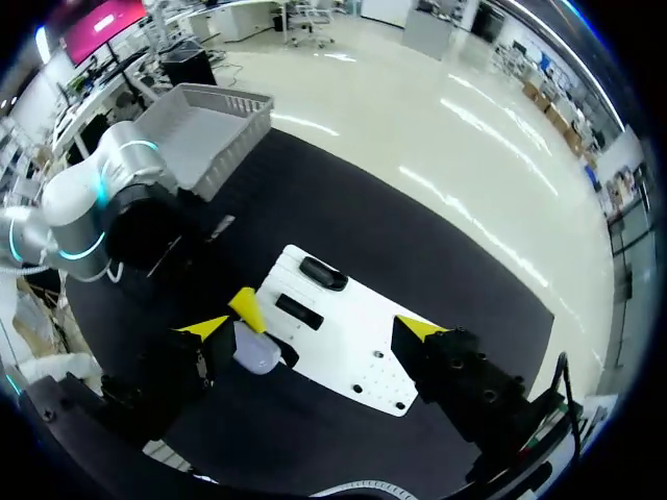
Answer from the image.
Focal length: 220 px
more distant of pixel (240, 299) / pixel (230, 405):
Pixel (230, 405).
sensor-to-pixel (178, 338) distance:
3 in.
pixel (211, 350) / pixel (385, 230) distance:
12 in.
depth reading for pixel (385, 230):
14 in.
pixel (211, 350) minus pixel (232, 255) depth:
-10 in.
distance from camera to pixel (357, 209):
14 in.
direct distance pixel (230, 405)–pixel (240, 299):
9 in.
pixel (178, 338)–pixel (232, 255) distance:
11 in.
